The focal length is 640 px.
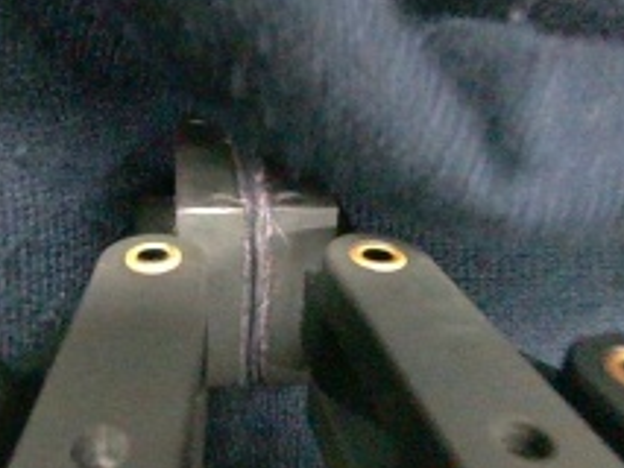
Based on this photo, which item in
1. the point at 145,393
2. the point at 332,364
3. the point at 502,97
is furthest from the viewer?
the point at 502,97

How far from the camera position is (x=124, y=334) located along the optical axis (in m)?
0.065

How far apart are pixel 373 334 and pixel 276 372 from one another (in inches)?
1.15

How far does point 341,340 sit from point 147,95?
5.4cm

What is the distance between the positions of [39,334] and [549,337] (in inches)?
3.65

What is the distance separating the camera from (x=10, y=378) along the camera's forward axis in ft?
0.201

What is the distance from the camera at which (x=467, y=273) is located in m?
0.115

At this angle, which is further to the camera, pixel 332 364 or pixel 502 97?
pixel 502 97

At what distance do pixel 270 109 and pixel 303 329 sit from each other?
33mm

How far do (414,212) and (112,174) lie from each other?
0.176 ft

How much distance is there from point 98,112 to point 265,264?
0.043 metres

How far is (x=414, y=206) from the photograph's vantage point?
0.117 m

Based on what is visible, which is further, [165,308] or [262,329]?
[262,329]

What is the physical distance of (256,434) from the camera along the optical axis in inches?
4.18

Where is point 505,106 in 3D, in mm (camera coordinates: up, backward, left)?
(23, -122, -34)

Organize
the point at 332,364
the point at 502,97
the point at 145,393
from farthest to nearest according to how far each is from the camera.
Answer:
the point at 502,97 > the point at 332,364 > the point at 145,393

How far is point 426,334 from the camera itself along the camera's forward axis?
71 millimetres

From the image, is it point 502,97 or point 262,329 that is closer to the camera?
point 262,329

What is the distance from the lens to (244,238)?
8.9cm

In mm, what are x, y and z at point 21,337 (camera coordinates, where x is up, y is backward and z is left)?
(-18, -103, 50)

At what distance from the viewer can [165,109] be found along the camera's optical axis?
10.1 cm

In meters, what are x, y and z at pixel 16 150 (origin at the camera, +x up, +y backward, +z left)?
(0.014, -0.100, 0.050)

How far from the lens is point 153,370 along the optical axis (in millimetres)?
61
